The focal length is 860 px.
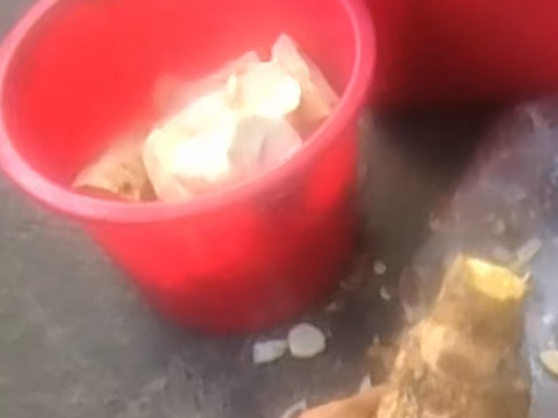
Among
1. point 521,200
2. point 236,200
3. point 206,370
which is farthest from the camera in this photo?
point 206,370

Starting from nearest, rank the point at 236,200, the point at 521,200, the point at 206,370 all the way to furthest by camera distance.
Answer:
1. the point at 236,200
2. the point at 521,200
3. the point at 206,370

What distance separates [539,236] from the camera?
77.6cm

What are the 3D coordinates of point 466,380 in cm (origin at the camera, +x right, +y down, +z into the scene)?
(7.3, 6.8, 33.4)

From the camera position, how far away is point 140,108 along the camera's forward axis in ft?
2.980

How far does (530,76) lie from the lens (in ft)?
2.848

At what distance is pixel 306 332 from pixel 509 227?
230 millimetres

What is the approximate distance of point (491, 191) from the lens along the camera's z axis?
2.627ft

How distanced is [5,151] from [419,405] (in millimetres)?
479

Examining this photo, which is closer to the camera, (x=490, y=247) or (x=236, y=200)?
(x=236, y=200)

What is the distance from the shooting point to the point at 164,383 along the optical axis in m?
0.875

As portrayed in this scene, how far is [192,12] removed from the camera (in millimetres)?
869

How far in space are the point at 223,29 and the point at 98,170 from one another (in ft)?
0.677

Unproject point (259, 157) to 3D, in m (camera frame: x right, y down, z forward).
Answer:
(-0.014, -0.040, 0.678)

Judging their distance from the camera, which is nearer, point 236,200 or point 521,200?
point 236,200

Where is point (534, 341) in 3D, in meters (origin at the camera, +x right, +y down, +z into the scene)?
(0.222, 0.116, 0.730)

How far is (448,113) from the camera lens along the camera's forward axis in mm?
1063

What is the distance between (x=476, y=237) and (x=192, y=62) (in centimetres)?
34.5

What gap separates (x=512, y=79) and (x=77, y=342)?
51.7 cm

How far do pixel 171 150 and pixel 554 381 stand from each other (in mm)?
399

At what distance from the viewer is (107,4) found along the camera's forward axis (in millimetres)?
821

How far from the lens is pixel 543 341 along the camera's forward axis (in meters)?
0.721
